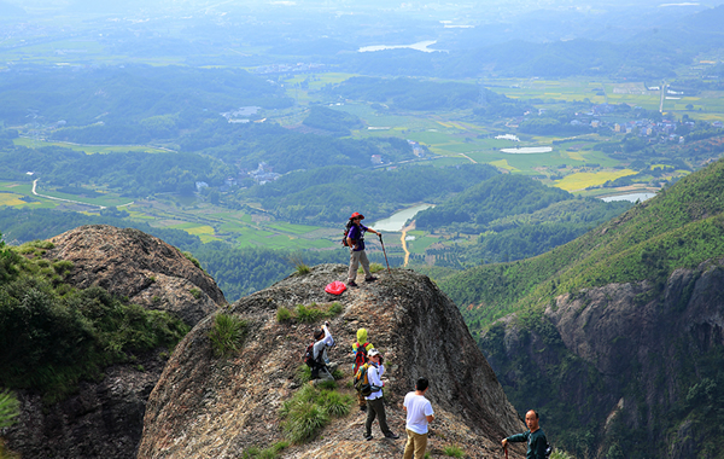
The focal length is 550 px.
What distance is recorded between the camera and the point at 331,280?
26.8m

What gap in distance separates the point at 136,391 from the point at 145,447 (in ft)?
19.0

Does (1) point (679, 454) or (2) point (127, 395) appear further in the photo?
(1) point (679, 454)

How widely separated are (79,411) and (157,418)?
5.64m

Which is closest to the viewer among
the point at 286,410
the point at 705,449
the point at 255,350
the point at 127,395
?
the point at 286,410

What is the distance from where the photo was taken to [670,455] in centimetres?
7419

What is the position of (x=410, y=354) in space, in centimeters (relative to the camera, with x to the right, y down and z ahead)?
(185, 473, 2064)

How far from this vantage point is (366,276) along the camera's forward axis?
24781mm

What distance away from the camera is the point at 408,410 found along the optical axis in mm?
14391

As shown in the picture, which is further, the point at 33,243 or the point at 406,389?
the point at 33,243

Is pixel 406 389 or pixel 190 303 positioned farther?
pixel 190 303

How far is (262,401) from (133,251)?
67.0ft

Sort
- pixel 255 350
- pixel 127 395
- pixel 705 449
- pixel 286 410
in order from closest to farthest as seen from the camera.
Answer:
pixel 286 410, pixel 255 350, pixel 127 395, pixel 705 449

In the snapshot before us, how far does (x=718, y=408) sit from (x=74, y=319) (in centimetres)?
8211

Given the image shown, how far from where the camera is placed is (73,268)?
3259 centimetres

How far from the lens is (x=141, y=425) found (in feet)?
89.6

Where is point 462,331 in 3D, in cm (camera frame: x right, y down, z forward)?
(509, 515, 2756)

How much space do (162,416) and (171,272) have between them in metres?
16.3

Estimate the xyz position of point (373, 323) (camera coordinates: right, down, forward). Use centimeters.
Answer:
(46, 378, 2203)

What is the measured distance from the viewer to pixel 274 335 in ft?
75.3

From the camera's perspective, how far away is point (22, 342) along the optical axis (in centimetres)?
2527

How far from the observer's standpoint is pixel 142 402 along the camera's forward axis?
90.3ft

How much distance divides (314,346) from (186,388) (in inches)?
291
